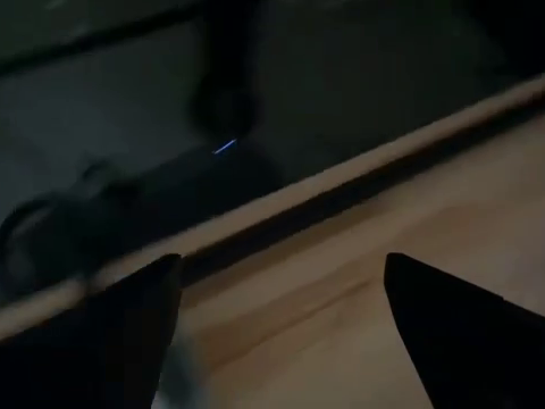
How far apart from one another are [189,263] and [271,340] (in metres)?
0.092

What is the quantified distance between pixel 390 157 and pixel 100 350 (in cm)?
33.8

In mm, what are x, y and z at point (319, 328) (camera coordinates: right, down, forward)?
(39, 103, 306)

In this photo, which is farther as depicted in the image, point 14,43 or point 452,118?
point 14,43

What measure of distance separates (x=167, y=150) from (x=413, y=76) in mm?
1018

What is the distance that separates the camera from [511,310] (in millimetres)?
72

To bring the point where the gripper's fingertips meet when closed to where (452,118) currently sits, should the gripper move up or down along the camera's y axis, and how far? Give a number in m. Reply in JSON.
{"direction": "up", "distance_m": 0.108}

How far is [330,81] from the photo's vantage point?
4.721ft

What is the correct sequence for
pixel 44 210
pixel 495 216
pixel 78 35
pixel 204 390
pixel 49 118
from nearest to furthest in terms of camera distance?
pixel 204 390 < pixel 495 216 < pixel 44 210 < pixel 49 118 < pixel 78 35

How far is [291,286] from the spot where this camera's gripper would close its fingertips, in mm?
210

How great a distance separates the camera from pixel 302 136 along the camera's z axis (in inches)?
52.12

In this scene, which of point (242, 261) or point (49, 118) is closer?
point (242, 261)

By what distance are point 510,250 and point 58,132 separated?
1309 mm

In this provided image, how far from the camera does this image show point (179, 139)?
1.264 metres

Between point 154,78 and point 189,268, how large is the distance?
1.212 meters

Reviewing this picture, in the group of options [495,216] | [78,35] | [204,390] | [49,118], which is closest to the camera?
[204,390]

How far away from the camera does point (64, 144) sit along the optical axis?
119.4 cm

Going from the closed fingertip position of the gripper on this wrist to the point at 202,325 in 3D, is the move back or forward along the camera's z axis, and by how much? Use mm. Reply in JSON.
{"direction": "forward", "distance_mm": 182}

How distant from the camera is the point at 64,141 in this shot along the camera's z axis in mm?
1199

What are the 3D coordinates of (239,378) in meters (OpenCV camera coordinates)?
(-0.026, 0.136, 0.283)

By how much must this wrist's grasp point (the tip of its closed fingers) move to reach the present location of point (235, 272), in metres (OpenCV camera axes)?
(-0.036, 0.037, 0.200)

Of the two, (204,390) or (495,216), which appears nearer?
(204,390)

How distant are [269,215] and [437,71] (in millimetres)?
1490

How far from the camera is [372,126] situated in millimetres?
1396

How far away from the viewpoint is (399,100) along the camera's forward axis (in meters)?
1.457

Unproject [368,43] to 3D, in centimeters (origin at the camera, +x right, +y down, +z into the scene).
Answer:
(39.4, -66.2, 153.6)

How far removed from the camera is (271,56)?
1431mm
